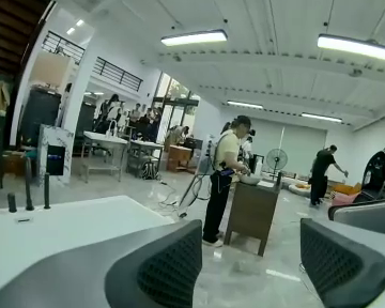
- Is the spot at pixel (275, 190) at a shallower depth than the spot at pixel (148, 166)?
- Yes
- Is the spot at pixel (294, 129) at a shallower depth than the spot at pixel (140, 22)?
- No
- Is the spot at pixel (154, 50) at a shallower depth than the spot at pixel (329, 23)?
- No
